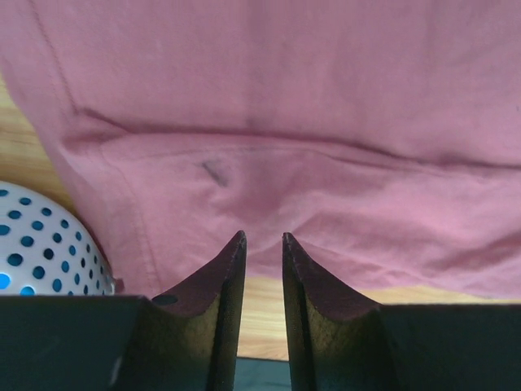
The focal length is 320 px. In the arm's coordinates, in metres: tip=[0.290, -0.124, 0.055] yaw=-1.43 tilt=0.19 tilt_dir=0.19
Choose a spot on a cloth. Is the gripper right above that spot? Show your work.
Cloth: at (353, 125)
Going straight down, the gripper lands at: (265, 183)
Gap right in the image ≈ 0.044 m
Gap up in the image ≈ 0.038 m
Image right, in the arm's axes = (cos(yaw), sin(yaw)) = (cos(-1.43), sin(-1.43)) = (0.140, -0.990)
Image up, in the arm's axes = (-sin(yaw), cos(yaw)) = (0.990, 0.140)
Move = gap right × image right + gap up × image up = 0.044 × (0.140, -0.990) + 0.038 × (0.990, 0.140) = (0.044, -0.038) m
Target = tip + move = (0.290, -0.124) + (0.044, -0.038) = (0.334, -0.162) m
Distance to move = √(0.044² + (-0.038)²) = 0.058 m
Lined up (within 0.02 m)? 0.058 ≥ 0.02, so no
